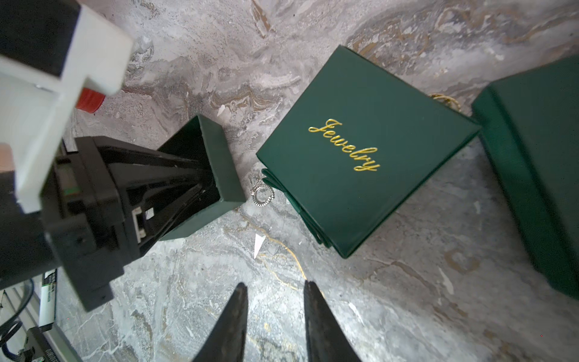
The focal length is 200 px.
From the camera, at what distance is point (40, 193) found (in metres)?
0.097

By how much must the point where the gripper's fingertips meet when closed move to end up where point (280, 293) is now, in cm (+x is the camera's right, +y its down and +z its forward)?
(0.1, 3.3, 6.4)

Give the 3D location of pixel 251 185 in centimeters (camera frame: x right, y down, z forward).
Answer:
(-2.4, 0.5, 18.4)

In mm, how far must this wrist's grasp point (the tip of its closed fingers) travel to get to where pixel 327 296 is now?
65

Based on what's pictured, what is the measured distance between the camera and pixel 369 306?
0.428 feet

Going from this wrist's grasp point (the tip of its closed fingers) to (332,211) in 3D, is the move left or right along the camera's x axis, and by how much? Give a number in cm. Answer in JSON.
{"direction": "right", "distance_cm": 3.0}

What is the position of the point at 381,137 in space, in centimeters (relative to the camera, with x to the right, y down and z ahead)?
(5.5, -2.1, 10.7)

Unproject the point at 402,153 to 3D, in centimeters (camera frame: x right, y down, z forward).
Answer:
(6.3, -1.2, 10.2)

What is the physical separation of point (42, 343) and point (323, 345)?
0.490 meters

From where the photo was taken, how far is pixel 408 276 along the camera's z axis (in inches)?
4.85

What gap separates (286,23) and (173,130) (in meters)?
0.167

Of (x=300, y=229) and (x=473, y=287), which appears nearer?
(x=473, y=287)

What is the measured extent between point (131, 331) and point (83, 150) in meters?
0.223

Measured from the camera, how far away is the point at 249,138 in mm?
192

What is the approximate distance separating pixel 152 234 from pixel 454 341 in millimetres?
190

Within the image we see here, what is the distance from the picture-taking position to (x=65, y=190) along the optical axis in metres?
0.097

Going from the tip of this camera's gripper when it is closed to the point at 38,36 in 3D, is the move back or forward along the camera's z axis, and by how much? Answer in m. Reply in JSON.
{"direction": "back", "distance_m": 0.017}

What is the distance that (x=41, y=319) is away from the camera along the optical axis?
317 mm

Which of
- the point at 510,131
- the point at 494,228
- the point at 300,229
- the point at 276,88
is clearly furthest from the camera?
the point at 276,88

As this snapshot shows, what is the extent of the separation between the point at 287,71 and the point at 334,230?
0.138 metres

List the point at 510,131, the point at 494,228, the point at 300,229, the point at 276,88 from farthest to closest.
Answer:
the point at 276,88
the point at 300,229
the point at 494,228
the point at 510,131

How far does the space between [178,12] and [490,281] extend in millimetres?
395

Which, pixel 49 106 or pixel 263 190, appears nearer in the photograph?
pixel 49 106

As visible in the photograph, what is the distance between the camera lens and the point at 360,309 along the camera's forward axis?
0.434ft

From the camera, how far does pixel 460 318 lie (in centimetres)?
11.0

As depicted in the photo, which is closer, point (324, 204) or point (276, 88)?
point (324, 204)

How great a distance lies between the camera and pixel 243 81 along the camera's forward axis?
205 millimetres
